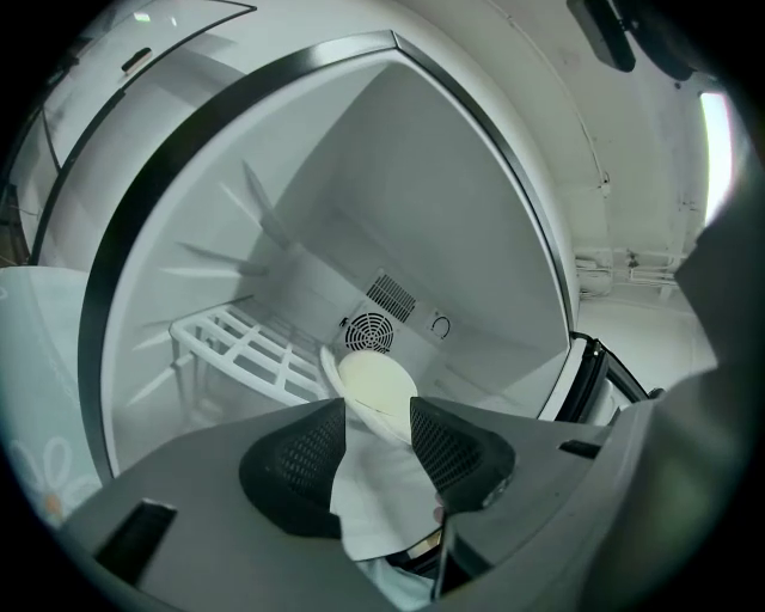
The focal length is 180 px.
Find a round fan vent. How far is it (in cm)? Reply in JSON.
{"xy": [367, 332], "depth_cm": 27.7}
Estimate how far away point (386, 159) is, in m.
0.122
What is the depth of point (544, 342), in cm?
20.6
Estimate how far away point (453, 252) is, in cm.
18.8
